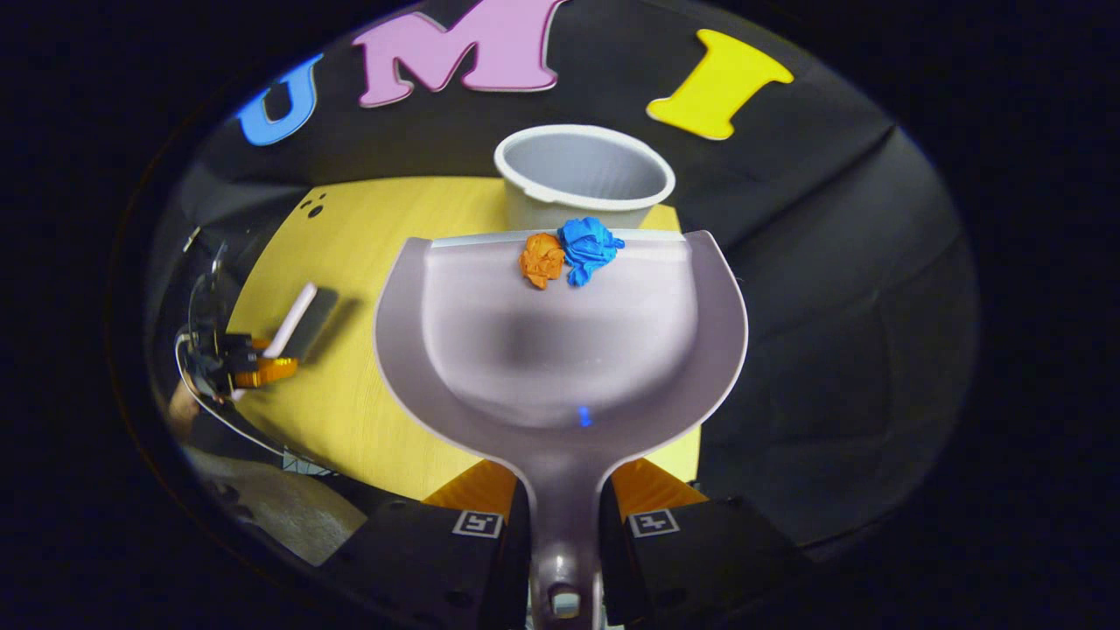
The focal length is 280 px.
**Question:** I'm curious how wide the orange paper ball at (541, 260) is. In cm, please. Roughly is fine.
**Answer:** 3 cm.

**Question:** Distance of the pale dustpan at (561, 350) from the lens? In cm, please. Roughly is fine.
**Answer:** 18 cm.

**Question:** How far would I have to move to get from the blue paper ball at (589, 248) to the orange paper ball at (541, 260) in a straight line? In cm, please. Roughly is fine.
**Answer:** 3 cm.

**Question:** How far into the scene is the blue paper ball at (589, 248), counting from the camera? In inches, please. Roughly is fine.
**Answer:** 7 in.

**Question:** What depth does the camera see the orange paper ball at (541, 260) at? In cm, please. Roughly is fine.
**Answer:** 18 cm.

